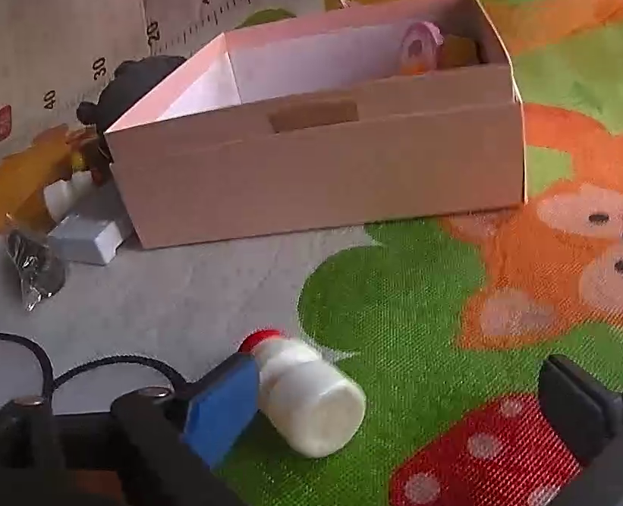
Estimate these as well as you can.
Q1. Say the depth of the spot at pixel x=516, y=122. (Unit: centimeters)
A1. 22.3

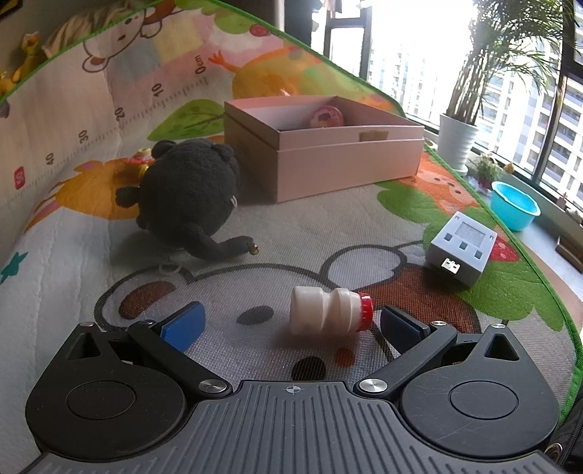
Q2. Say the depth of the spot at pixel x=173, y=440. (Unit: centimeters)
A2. 4.0

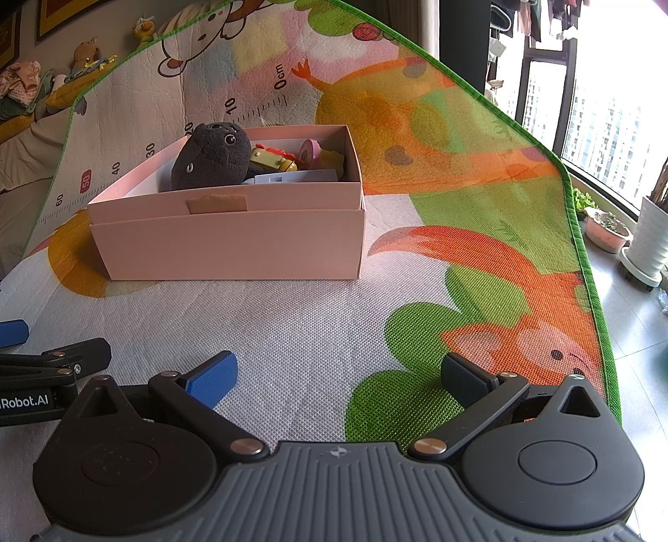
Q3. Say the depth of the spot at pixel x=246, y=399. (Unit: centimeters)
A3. 13.7

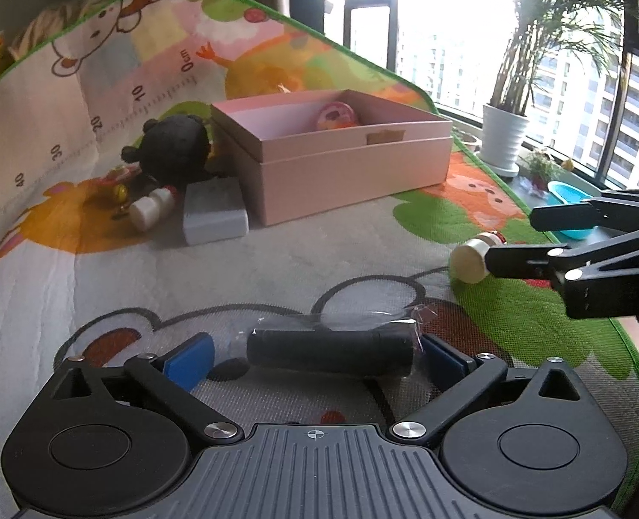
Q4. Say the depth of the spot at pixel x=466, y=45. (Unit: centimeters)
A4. 191.9

